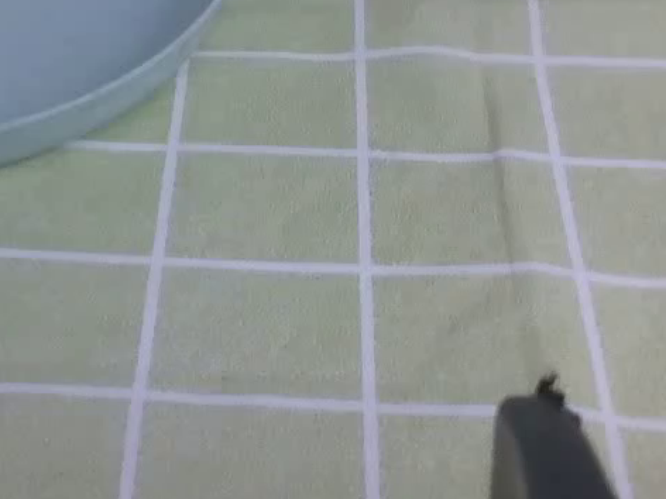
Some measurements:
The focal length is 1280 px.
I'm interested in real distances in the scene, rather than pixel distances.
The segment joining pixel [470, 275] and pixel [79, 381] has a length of 9.1 cm.
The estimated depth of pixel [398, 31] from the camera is 35.6 cm.
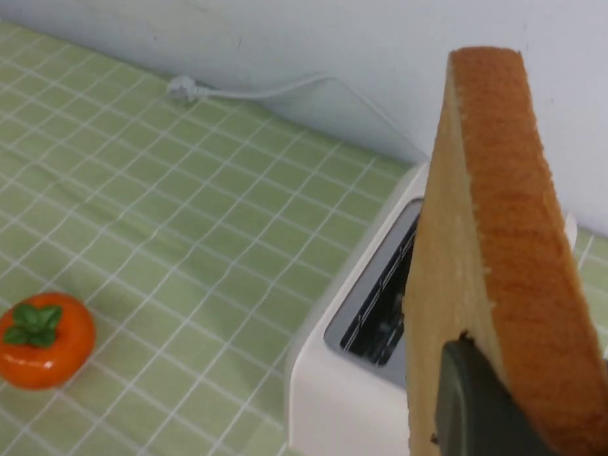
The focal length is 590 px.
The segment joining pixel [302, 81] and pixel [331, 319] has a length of 41.4 cm.
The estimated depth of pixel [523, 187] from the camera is 11.8 cm.
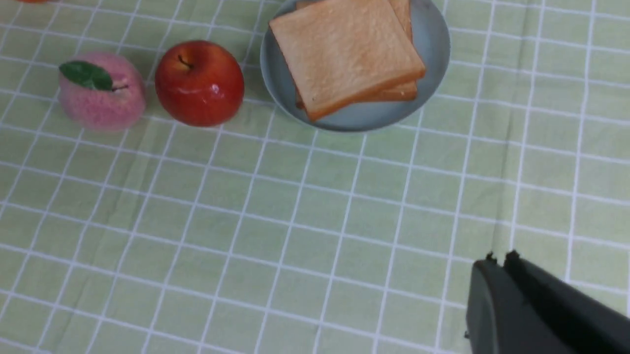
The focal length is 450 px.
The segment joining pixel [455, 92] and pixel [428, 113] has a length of 3.4 cm.
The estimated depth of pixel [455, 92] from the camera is 43.4 cm.
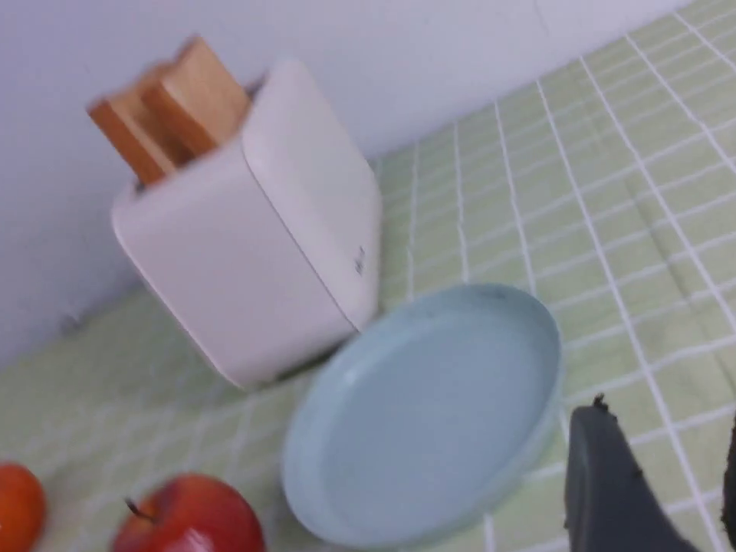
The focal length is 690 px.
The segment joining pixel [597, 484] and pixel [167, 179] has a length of 43.0 cm.
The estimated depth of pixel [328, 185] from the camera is 51.6 cm.
